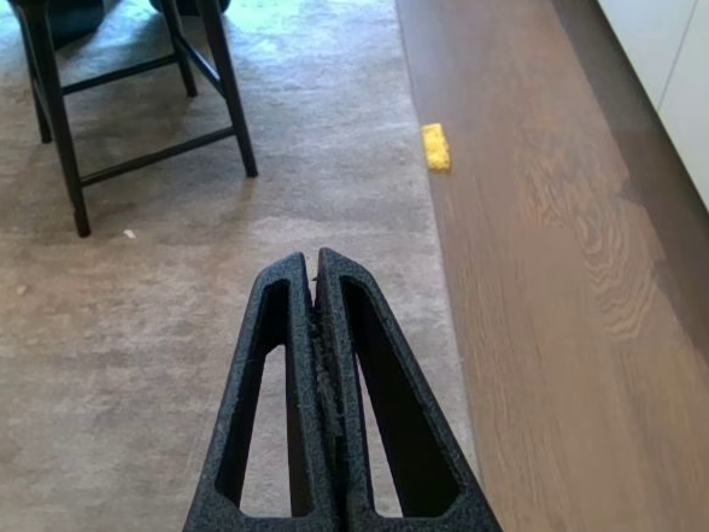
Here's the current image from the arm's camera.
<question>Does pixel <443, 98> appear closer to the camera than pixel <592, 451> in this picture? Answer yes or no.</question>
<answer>no</answer>
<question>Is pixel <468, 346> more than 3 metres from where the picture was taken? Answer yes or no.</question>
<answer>no</answer>
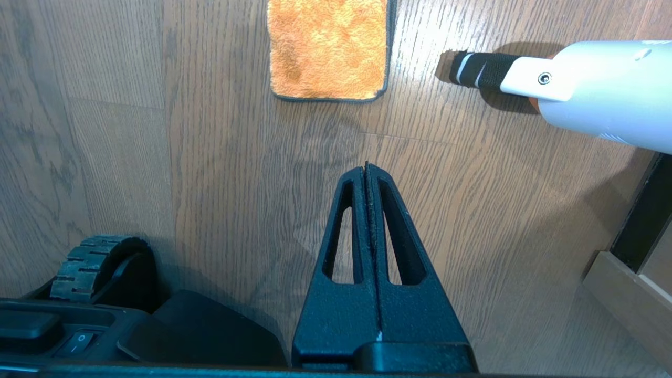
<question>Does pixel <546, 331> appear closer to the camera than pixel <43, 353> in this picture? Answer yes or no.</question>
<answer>no</answer>
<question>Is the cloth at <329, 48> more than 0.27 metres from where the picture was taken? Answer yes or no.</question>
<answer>yes</answer>
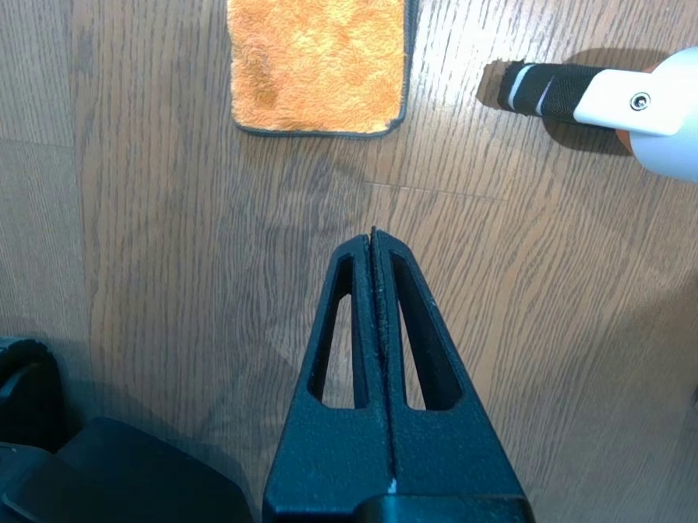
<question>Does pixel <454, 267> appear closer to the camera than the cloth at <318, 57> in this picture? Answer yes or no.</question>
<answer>no</answer>
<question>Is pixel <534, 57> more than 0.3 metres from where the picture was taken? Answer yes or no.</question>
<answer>yes</answer>
